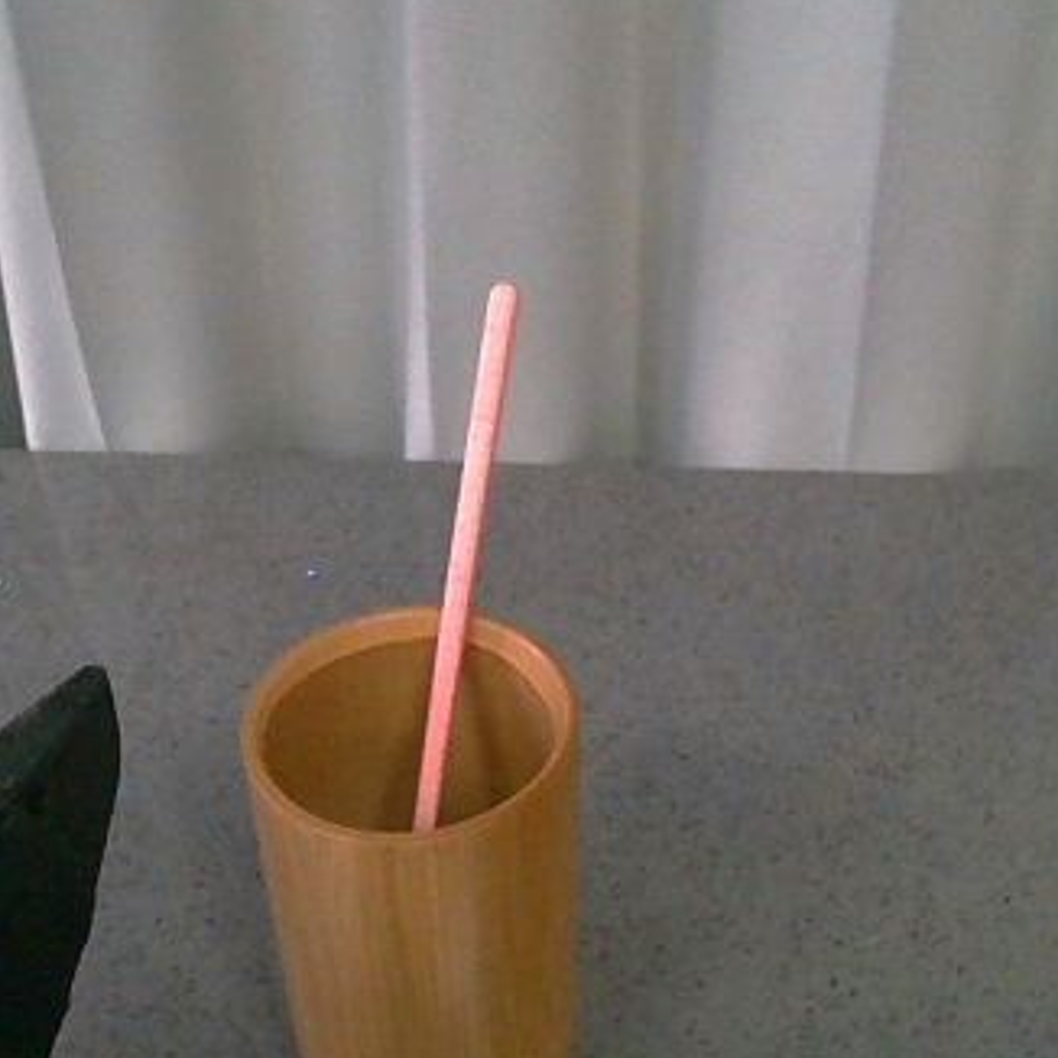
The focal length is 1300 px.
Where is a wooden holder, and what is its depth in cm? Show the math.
Pixel: (413, 988)
Opposite edges: (267, 884), (576, 884)
Size in the image = 576 − 267 = 309 px
Physical size ≈ 7.6 cm
Depth = focal length × physical size / size in the image = 1300 × 7.6 / 309 = 32.0 cm
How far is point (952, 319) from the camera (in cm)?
61.3
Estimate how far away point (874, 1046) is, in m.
0.38
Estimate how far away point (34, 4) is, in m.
0.54
